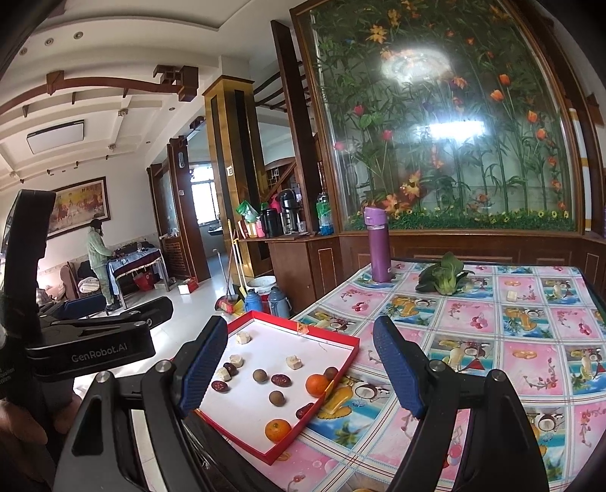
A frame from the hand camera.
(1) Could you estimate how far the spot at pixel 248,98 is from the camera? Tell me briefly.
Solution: 7.0 ft.
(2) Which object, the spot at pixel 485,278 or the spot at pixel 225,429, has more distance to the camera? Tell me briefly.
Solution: I'd go with the spot at pixel 485,278.
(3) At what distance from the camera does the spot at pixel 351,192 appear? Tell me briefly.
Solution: Estimated at 5.3 ft.
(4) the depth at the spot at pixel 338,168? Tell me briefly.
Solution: Around 5.3 ft.
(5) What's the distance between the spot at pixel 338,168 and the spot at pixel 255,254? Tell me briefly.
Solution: It comes to 4.0 ft.
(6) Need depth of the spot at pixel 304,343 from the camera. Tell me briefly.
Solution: The camera is 1.4 ft from the spot at pixel 304,343.
